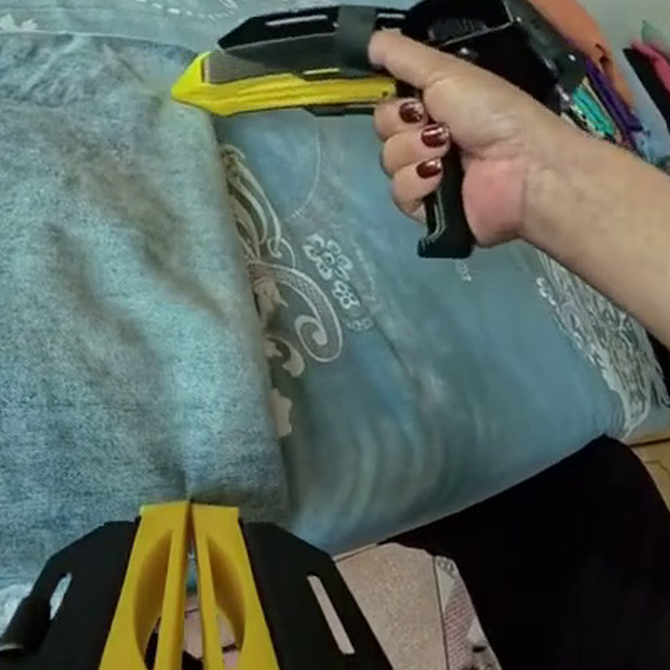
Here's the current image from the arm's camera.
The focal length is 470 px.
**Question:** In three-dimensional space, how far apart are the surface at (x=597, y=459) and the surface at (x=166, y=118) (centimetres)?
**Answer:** 61.8 centimetres

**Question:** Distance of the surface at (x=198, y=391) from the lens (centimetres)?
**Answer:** 24.4 centimetres

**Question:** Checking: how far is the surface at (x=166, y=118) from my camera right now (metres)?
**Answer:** 0.354 metres

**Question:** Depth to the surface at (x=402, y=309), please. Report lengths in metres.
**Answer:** 0.424 metres

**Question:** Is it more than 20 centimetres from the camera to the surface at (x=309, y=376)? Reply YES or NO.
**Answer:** YES

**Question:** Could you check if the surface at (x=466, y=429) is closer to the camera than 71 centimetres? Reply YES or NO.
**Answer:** YES

